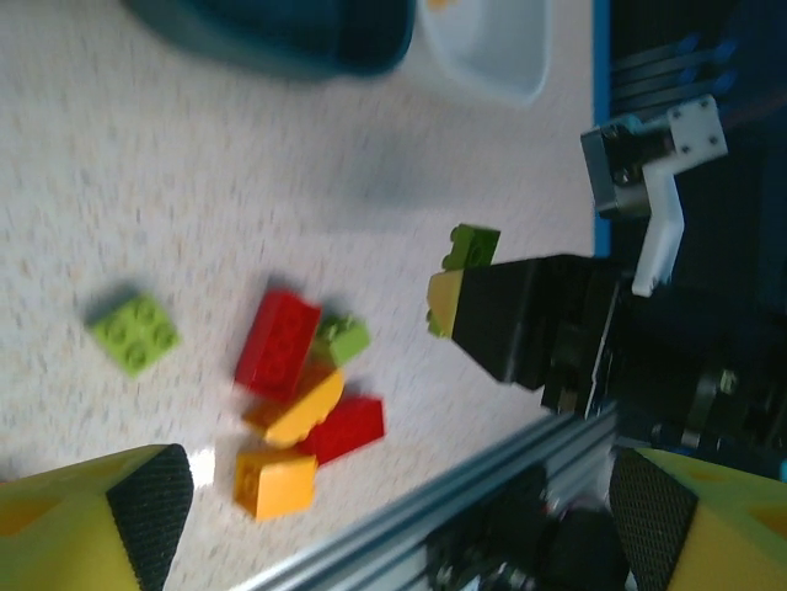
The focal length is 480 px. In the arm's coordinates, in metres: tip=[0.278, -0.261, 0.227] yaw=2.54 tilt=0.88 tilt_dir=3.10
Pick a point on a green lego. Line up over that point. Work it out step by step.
Green lego: pixel (138, 333)
Spot straight below the gripper: (113, 352)
Offset right in the picture ≈ 0.011 m
Offset up in the picture ≈ 0.009 m
Picture right, in the arm's axes = (cos(yaw), sin(yaw)) = (cos(2.54), sin(2.54)) = (-0.824, 0.566)
Picture up, in the arm's axes = (-sin(yaw), cos(yaw)) = (-0.566, -0.824)
Move = offset right * picture right + offset up * picture up = 0.011 * (-0.824, 0.566) + 0.009 * (-0.566, -0.824) = (-0.014, -0.001) m
New position = tip + move = (0.278, -0.261) + (-0.014, -0.001) = (0.264, -0.262) m
Distance to move = sqrt((-0.014)^2 + (-0.001)^2) = 0.014 m
Lined up to begin with (within 0.02 m)? 0.014 < 0.02, so yes
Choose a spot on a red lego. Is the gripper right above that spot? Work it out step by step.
Red lego: pixel (283, 331)
Spot straight below the gripper: (113, 352)
Offset right in the picture ≈ 0.093 m
Offset up in the picture ≈ 0.002 m
Picture right, in the arm's axes = (cos(yaw), sin(yaw)) = (cos(2.54), sin(2.54)) = (-0.824, 0.566)
Picture up, in the arm's axes = (-sin(yaw), cos(yaw)) = (-0.566, -0.824)
Move = offset right * picture right + offset up * picture up = 0.093 * (-0.824, 0.566) + 0.002 * (-0.566, -0.824) = (-0.078, 0.051) m
New position = tip + move = (0.278, -0.261) + (-0.078, 0.051) = (0.200, -0.210) m
Distance to move = sqrt((-0.078)^2 + 0.051^2) = 0.093 m
Lined up (within 0.02 m)? 0.093 >= 0.02, so no
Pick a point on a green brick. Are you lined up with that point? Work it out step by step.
Green brick: pixel (342, 337)
Spot straight below the gripper: (113, 352)
Offset right in the picture ≈ 0.130 m
Offset up in the picture ≈ -0.004 m
Picture right, in the arm's axes = (cos(yaw), sin(yaw)) = (cos(2.54), sin(2.54)) = (-0.824, 0.566)
Picture up, in the arm's axes = (-sin(yaw), cos(yaw)) = (-0.566, -0.824)
Move = offset right * picture right + offset up * picture up = 0.130 * (-0.824, 0.566) + (-0.004) * (-0.566, -0.824) = (-0.105, 0.077) m
New position = tip + move = (0.278, -0.261) + (-0.105, 0.077) = (0.173, -0.184) m
Distance to move = sqrt((-0.105)^2 + 0.077^2) = 0.130 m
Lined up (within 0.02 m)? 0.130 >= 0.02, so no
